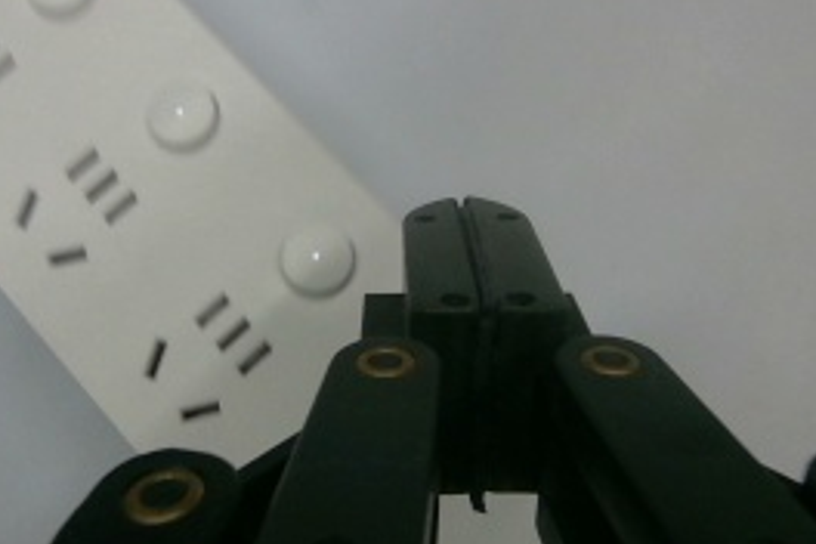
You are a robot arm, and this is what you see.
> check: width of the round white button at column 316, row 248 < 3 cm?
yes
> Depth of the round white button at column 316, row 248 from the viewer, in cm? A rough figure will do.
roughly 14 cm
